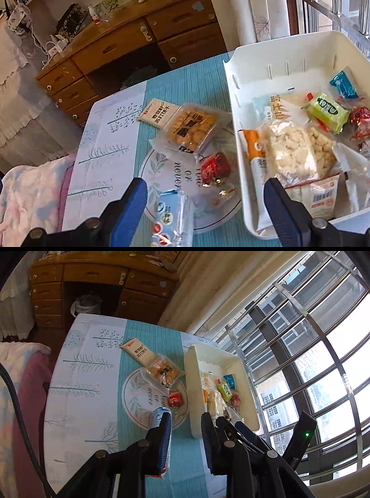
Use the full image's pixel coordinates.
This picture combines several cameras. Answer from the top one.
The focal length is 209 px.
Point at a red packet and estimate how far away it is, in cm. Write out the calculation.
Pixel: (216, 167)
Opposite edges: (199, 173), (229, 163)
Size in pixels = √((229 − 199)² + (173 − 163)²) = 32 px
Actual size ≈ 4.8 cm
Distance = focal length × actual size / size in pixels = 209 × 4.8 / 32 = 31.3 cm
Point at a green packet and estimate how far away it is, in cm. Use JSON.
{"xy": [327, 109], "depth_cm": 27.1}
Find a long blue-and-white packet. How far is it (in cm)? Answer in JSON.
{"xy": [170, 246], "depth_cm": 21.9}
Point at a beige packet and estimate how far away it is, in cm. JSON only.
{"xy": [158, 110], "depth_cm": 44.3}
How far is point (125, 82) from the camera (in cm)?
144.5
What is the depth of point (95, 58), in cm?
100.0
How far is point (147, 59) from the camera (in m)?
1.476
